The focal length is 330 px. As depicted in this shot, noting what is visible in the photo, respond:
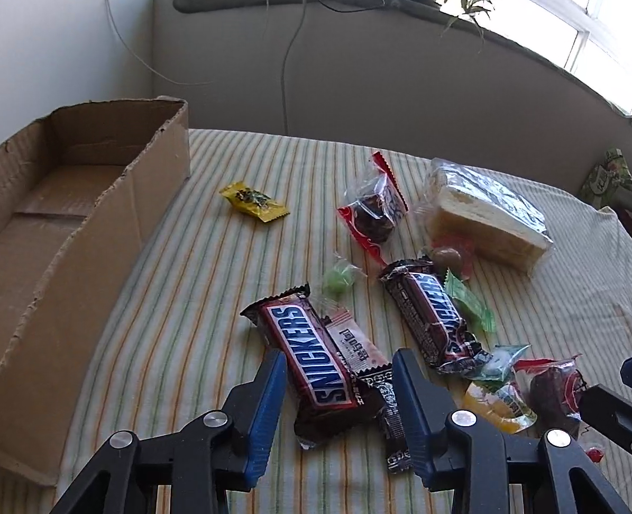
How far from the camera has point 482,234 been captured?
220 mm

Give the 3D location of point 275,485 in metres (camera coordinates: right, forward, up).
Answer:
(-0.018, 0.108, -0.092)

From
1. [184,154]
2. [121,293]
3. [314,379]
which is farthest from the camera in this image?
[184,154]

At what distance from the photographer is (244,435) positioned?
68 millimetres

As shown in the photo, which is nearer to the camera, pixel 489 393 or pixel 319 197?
pixel 489 393

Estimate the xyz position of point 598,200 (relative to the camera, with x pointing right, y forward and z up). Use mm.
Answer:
(813, 671, 181)

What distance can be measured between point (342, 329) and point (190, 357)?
0.080 metres

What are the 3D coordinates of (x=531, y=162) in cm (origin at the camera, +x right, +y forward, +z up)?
(56.5, 70.1, 26.2)

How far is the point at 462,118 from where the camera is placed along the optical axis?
2.067 feet

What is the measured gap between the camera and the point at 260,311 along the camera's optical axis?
154 mm

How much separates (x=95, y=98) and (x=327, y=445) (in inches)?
22.11

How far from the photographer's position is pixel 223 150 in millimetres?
287

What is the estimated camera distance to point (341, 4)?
473mm

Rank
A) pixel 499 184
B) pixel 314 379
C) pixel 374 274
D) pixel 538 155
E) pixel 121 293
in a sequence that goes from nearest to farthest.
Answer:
1. pixel 314 379
2. pixel 121 293
3. pixel 374 274
4. pixel 499 184
5. pixel 538 155

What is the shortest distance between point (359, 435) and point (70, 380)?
0.135 m

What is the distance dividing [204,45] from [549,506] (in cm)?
73.2

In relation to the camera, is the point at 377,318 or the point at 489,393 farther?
the point at 377,318

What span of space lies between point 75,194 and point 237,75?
475 millimetres

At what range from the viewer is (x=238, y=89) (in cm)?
59.2

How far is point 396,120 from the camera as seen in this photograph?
2.104 feet

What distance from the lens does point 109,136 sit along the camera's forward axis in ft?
0.771

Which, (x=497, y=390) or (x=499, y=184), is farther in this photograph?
(x=499, y=184)

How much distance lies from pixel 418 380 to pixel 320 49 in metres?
0.625
